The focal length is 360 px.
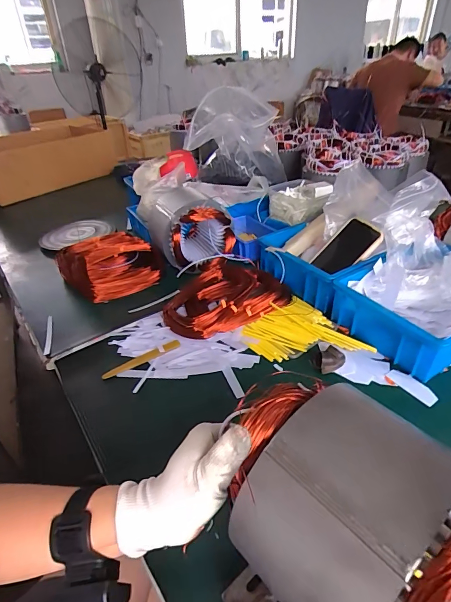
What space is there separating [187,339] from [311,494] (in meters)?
0.416

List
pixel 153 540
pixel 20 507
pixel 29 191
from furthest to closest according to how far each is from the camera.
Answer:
pixel 29 191
pixel 20 507
pixel 153 540

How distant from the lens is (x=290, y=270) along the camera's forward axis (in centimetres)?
70.0

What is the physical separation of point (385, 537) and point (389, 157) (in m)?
1.016

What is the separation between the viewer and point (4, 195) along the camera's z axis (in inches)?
49.36

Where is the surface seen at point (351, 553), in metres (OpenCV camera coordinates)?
(0.070, 0.140, 0.202)

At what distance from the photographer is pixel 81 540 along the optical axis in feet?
0.977

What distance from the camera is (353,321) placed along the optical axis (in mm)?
606

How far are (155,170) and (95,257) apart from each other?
408 millimetres

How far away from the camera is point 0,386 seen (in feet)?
4.470

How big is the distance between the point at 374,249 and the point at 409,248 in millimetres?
78

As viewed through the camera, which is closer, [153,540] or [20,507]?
[153,540]

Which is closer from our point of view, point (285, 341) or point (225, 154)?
point (285, 341)

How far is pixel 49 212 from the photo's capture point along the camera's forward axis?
137.9 centimetres

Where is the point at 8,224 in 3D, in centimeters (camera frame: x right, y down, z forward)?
(-83.3, -29.4, 140.2)

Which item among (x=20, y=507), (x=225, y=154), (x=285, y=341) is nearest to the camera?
(x=20, y=507)

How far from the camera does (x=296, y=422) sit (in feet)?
0.831

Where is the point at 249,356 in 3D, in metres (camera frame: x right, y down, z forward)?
(0.039, 0.088, 0.580)

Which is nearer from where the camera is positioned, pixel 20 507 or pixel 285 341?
pixel 20 507

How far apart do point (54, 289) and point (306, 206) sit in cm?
61.6

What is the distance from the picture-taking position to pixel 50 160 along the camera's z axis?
1.270 m

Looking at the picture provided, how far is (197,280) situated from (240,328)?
0.142 metres

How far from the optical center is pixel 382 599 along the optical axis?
189 millimetres
